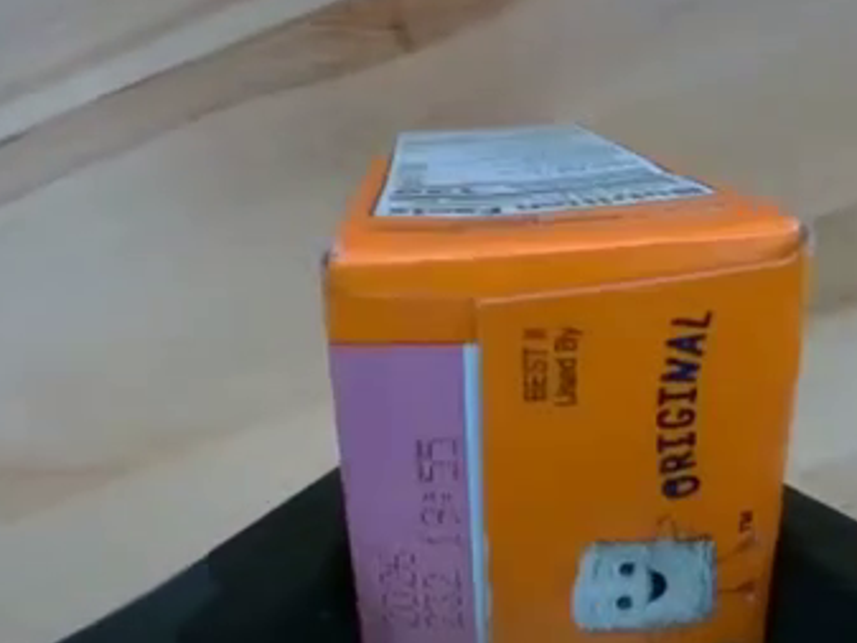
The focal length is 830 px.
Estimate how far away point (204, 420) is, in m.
0.21
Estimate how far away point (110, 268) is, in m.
0.19
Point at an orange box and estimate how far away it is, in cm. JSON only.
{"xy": [565, 501], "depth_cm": 7.4}
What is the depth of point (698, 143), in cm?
20.5
